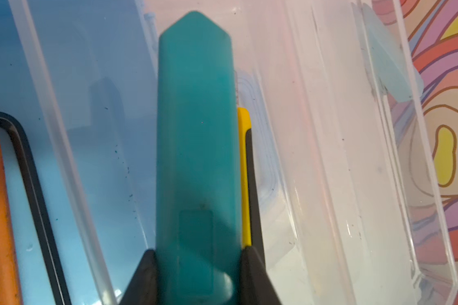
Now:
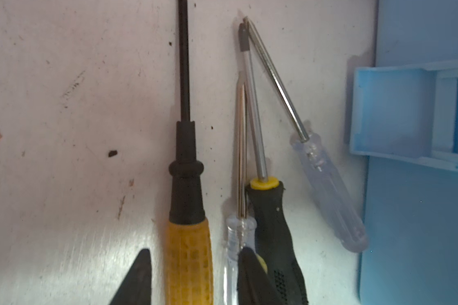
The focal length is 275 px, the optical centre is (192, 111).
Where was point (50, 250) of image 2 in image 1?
out of view
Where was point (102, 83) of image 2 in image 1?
out of view
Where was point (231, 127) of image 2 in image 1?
out of view
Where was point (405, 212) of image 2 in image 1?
out of view
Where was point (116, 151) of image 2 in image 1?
out of view
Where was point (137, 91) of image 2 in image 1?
out of view
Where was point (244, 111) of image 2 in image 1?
out of view
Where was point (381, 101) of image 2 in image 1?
out of view
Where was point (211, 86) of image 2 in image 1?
out of view
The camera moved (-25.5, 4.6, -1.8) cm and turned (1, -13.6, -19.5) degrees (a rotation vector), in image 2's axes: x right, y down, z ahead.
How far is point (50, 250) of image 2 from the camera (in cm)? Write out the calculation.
In image 1: out of view, so can't triangulate
Depth by eye ≈ 11.6 cm
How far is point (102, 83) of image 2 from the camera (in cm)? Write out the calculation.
In image 1: out of view, so can't triangulate
Depth by eye ≈ 12.1 cm
